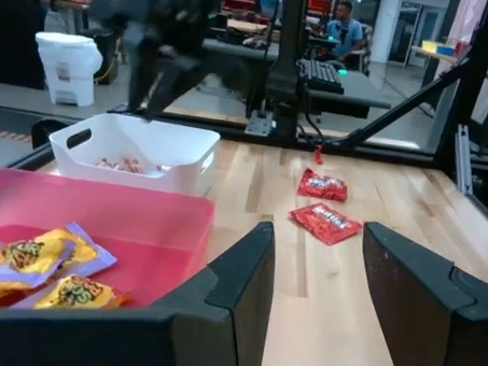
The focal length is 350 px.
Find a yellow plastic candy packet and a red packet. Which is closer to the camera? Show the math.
Yellow plastic candy packet: at (75, 292), depth ≈ 28.2 cm
Red packet: at (324, 222), depth ≈ 49.4 cm
Depths: 28.2 < 49.4
Closer to the camera: yellow plastic candy packet
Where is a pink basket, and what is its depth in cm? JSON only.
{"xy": [3, 205], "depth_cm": 38.5}
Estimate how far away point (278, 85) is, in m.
0.69
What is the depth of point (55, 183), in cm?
37.8
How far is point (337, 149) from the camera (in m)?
0.76
